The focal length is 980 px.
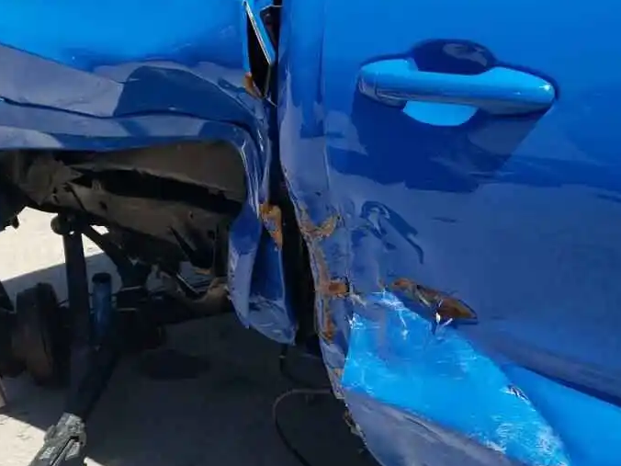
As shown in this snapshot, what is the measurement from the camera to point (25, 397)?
324 cm

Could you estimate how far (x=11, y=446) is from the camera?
296 cm

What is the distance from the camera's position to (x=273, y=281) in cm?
215

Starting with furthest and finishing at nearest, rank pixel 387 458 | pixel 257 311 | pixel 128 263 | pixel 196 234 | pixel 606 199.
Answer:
pixel 128 263 > pixel 196 234 > pixel 257 311 > pixel 387 458 > pixel 606 199

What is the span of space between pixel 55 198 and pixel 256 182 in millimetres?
1132

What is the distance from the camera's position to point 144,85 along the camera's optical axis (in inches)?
81.1

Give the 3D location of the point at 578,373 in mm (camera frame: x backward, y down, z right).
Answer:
(-1506, 216, 411)

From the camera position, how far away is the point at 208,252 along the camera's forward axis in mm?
2807

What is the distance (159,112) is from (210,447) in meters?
1.24

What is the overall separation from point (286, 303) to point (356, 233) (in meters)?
0.47

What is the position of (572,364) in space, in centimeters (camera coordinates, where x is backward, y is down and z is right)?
(-151, 20, 40)

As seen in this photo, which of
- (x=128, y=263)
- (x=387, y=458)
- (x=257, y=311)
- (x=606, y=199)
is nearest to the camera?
(x=606, y=199)

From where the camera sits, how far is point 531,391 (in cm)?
155

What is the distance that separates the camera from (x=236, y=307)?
223 centimetres

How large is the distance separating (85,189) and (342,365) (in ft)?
4.05

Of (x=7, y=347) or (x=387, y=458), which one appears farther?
(x=7, y=347)

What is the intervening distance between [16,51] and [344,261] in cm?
96

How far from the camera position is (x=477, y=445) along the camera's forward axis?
5.13 feet

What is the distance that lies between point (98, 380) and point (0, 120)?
85cm

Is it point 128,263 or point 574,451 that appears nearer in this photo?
point 574,451

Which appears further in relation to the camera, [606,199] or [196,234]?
[196,234]

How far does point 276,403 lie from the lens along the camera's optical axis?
9.06 ft

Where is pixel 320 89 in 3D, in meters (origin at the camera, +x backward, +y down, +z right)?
(-1.65, -0.24, 0.02)
